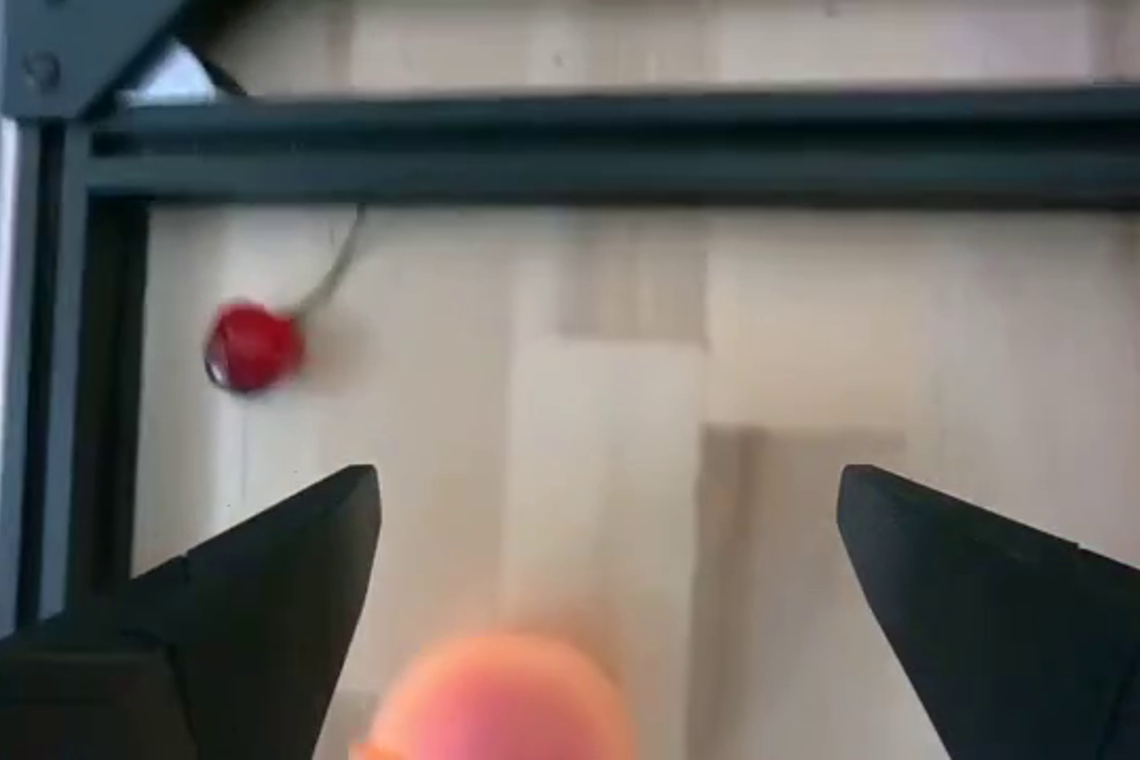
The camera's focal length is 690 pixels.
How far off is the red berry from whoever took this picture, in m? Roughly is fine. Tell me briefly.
Somewhere near 0.15 m.
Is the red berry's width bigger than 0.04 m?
No.
